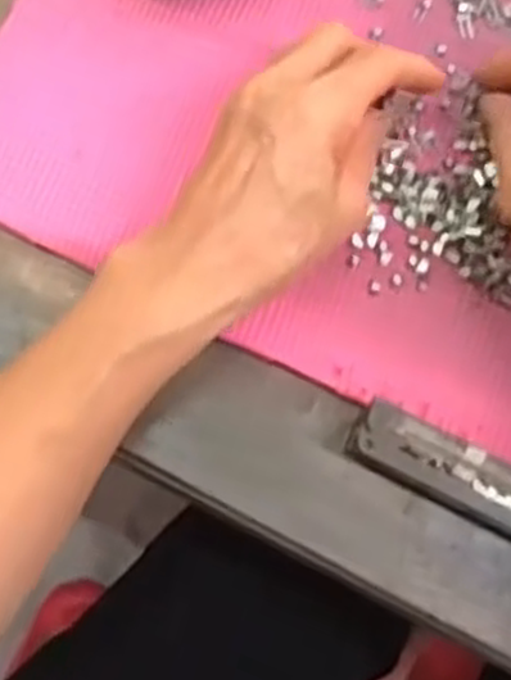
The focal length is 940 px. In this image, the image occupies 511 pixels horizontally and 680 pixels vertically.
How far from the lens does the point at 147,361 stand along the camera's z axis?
340mm

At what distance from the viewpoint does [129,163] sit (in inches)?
16.00

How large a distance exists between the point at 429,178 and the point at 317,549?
0.161 m

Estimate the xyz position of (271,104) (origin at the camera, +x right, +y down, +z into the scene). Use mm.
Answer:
(6, -87, 339)

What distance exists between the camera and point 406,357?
0.402 m

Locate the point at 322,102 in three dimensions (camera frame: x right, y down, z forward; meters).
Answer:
(0.025, -0.087, 0.337)

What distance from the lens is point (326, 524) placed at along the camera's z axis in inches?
15.75

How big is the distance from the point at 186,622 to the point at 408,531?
0.264 m

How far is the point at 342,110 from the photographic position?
1.117 ft

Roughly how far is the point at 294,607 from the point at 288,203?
0.357 meters

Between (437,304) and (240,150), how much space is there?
0.117m

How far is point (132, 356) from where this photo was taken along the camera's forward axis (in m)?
0.336

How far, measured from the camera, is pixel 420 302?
1.331ft

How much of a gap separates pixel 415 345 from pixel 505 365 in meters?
0.037

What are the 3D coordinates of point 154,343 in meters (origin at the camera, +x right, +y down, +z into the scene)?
(-0.036, 0.001, 0.337)

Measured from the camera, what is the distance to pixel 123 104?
0.411 m

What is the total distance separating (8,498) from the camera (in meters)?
0.335

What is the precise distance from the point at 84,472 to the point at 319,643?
12.40 inches
